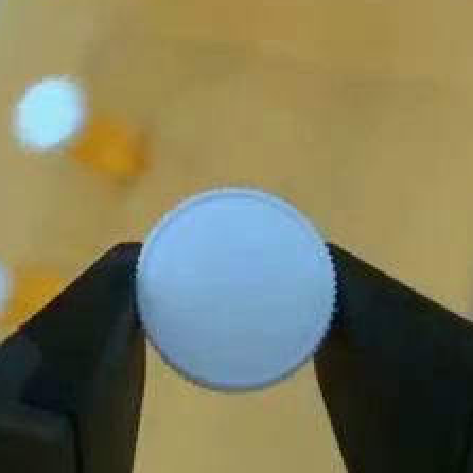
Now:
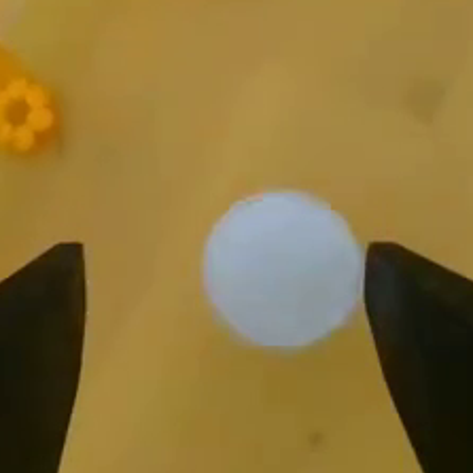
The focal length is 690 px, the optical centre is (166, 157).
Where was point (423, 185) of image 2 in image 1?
hidden
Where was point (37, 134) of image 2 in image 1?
hidden
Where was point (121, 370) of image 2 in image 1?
out of view
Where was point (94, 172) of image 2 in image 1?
hidden
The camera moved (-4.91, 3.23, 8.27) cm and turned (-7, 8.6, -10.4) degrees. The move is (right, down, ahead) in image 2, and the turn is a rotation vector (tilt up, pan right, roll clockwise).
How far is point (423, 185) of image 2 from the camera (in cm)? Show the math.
In image 1: hidden, so can't triangulate
Depth ≈ 17.3 cm
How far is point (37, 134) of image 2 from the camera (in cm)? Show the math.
In image 1: hidden, so can't triangulate
Depth ≈ 19.0 cm
